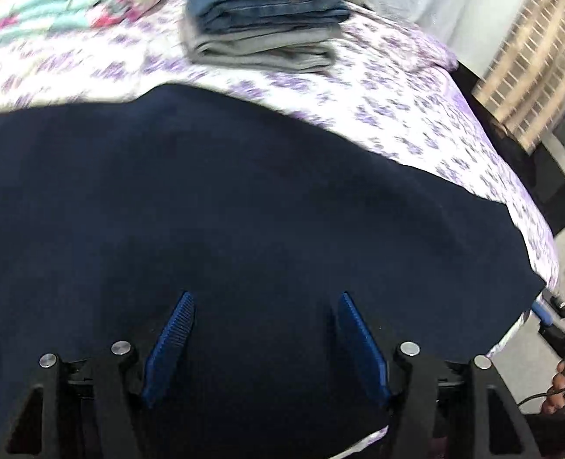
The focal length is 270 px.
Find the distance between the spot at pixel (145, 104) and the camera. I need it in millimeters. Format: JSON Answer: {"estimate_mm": 142}
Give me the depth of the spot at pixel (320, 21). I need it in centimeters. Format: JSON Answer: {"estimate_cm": 28.9}
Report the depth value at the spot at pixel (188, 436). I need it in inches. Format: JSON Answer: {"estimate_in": 2.9}
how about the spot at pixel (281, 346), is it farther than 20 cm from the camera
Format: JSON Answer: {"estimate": false}
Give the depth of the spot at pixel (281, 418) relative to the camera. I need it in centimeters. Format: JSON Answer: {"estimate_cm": 8.7}
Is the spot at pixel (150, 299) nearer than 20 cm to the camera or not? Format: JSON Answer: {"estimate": true}
